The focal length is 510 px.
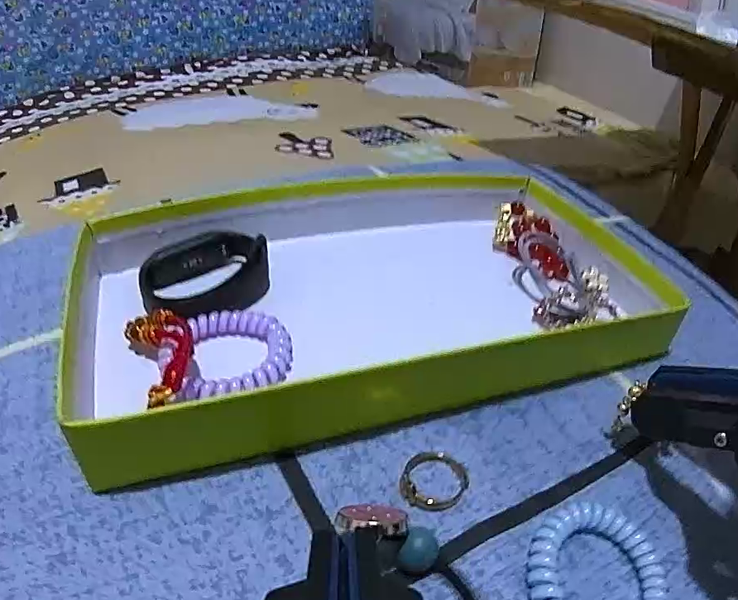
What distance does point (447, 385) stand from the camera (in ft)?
0.57

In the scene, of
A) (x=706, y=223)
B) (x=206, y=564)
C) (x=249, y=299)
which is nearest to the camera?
(x=206, y=564)

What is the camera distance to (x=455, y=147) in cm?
70.4

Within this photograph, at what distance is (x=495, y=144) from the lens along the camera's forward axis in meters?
0.75

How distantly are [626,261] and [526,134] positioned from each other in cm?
65.2

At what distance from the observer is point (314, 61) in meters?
1.27

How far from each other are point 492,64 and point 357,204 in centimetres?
112.2

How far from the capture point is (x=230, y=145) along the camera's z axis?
666 millimetres

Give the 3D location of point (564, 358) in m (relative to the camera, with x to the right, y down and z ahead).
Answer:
(0.079, 0.021, 0.196)

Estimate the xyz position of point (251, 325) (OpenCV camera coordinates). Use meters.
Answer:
(-0.049, 0.010, 0.208)

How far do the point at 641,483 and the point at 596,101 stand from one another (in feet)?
4.41

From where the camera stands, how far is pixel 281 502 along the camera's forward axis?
0.486 ft

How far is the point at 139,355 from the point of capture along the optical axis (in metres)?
0.20

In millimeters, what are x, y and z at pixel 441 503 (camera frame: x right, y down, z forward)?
(24, 64, 151)

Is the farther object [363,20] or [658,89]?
[363,20]

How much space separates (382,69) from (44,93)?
2.761ft

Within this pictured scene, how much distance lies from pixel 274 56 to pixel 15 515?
1.34 metres

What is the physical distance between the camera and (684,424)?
14.8 centimetres

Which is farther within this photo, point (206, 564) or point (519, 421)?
point (519, 421)

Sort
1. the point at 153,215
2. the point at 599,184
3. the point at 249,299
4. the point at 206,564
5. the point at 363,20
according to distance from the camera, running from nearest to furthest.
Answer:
1. the point at 206,564
2. the point at 249,299
3. the point at 153,215
4. the point at 599,184
5. the point at 363,20

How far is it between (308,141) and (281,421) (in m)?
0.59

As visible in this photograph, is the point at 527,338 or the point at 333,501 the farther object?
the point at 527,338

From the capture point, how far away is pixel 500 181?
0.33m
